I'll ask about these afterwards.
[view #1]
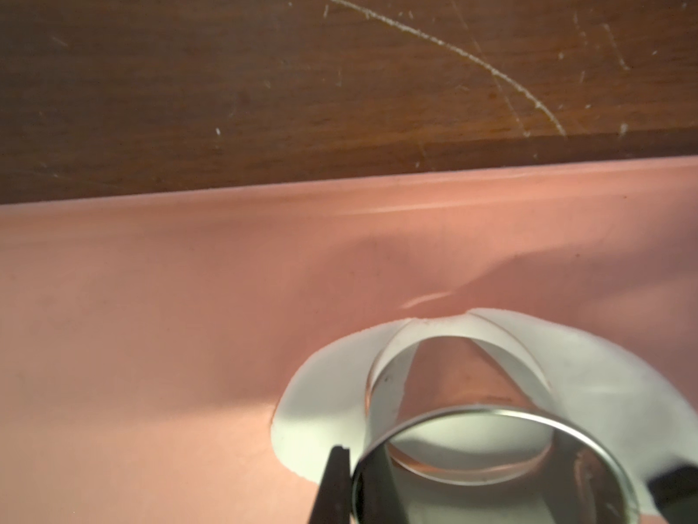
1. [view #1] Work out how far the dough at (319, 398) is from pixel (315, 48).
Around 11.8 cm, point to point.
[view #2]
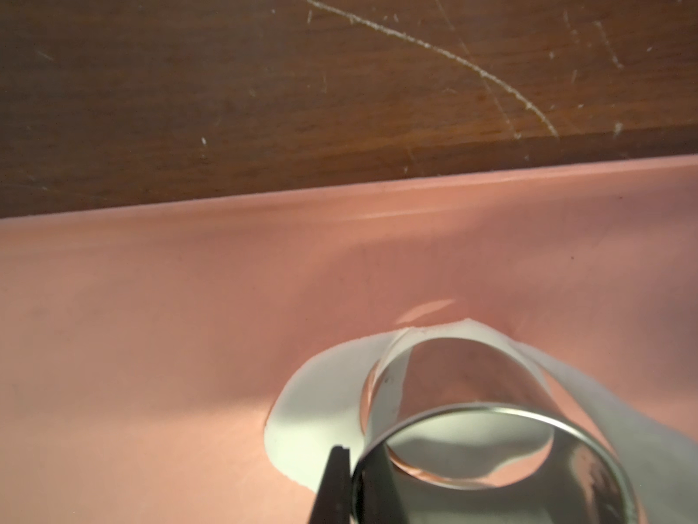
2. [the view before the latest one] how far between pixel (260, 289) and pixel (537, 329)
Just about 11.0 cm.
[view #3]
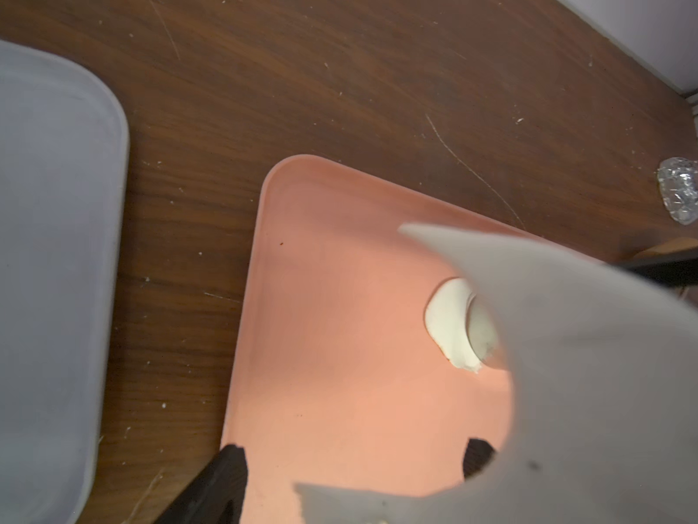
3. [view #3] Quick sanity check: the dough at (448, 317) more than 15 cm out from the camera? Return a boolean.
true
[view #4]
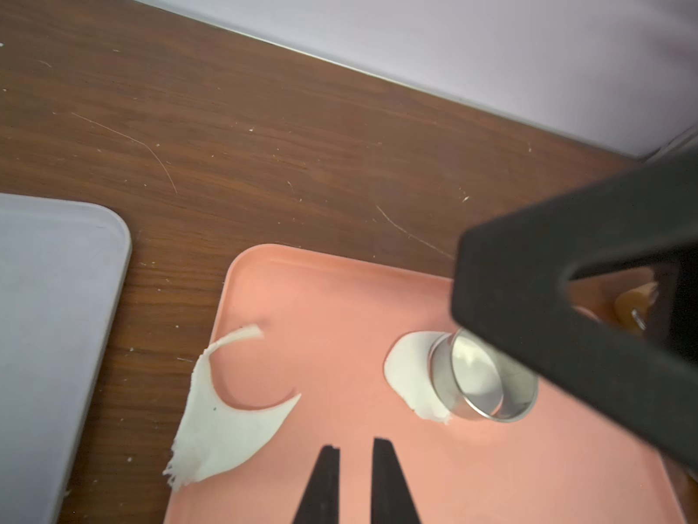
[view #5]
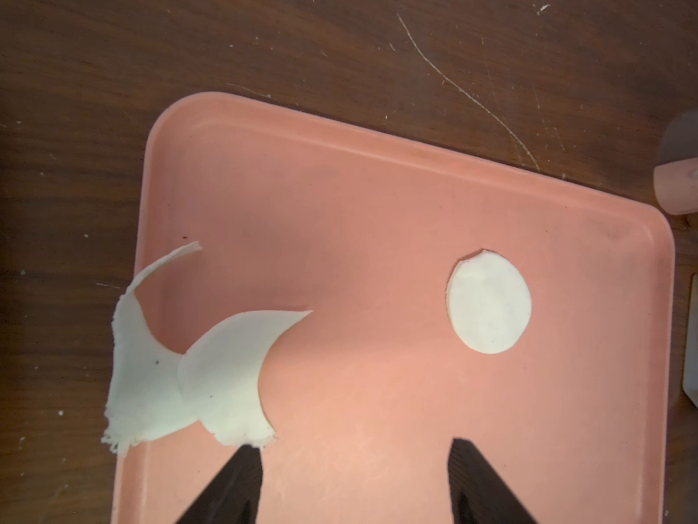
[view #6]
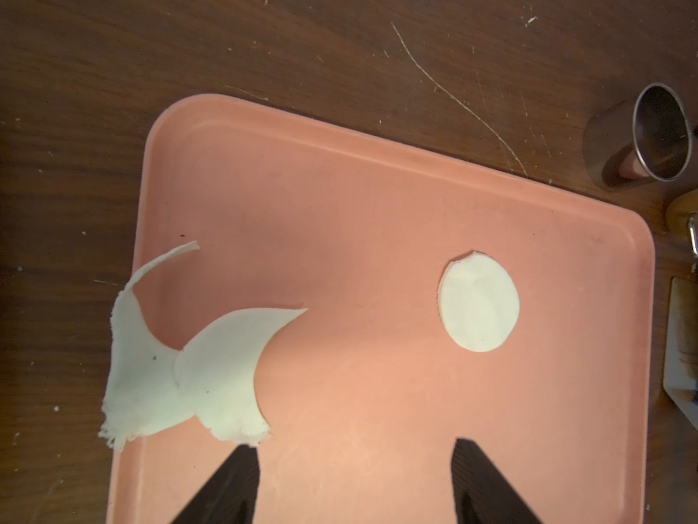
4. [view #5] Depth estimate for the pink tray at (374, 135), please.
Roughly 18.5 cm.
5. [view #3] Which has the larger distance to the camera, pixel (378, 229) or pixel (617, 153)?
pixel (617, 153)
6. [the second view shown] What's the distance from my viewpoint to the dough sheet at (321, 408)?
It's 11.1 cm away.
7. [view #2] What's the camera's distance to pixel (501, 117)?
About 11.1 cm from the camera.
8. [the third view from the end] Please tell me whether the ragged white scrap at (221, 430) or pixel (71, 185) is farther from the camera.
Looks like pixel (71, 185).
